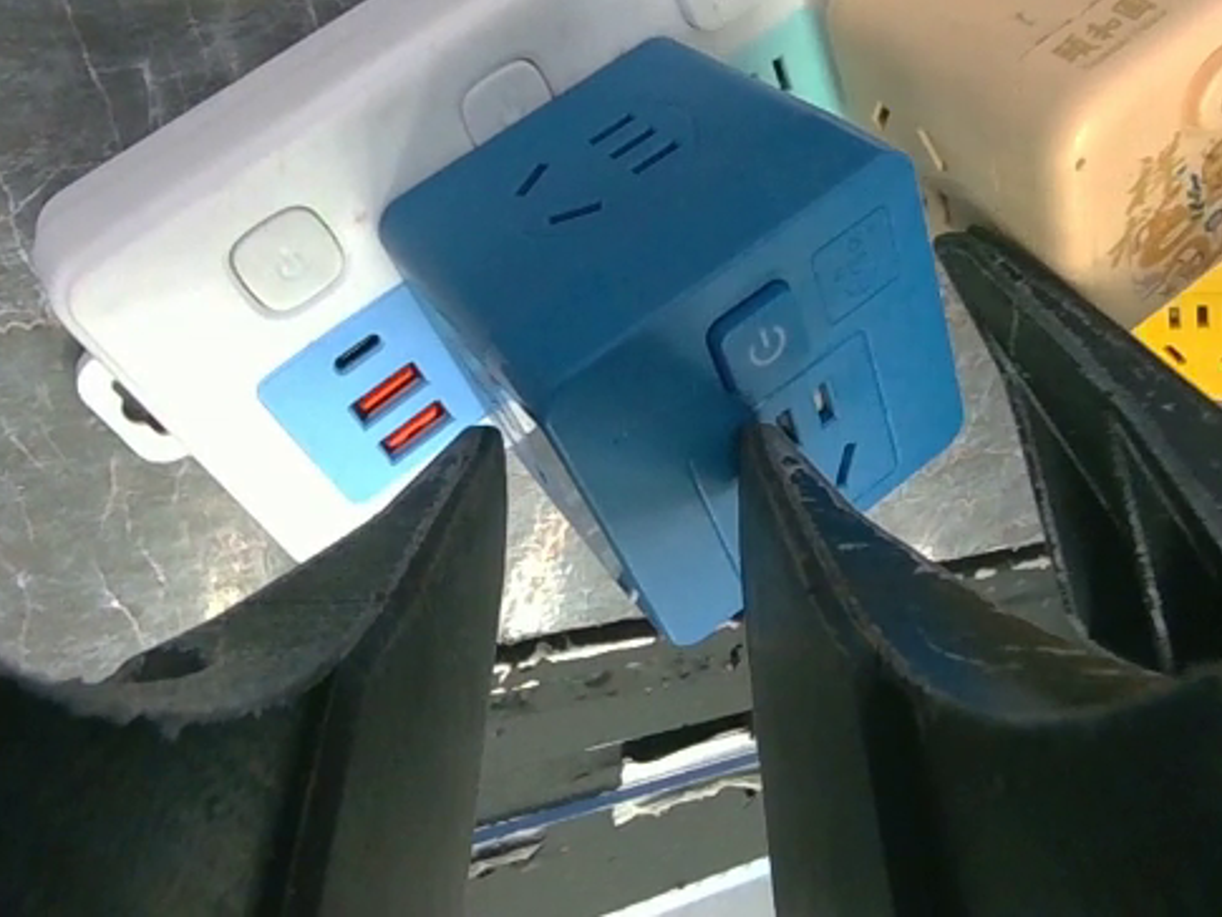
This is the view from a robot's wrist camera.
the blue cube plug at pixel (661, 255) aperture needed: 5.9 cm
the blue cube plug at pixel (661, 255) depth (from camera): 13.7 cm
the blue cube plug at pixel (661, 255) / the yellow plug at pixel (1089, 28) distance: 6.9 cm
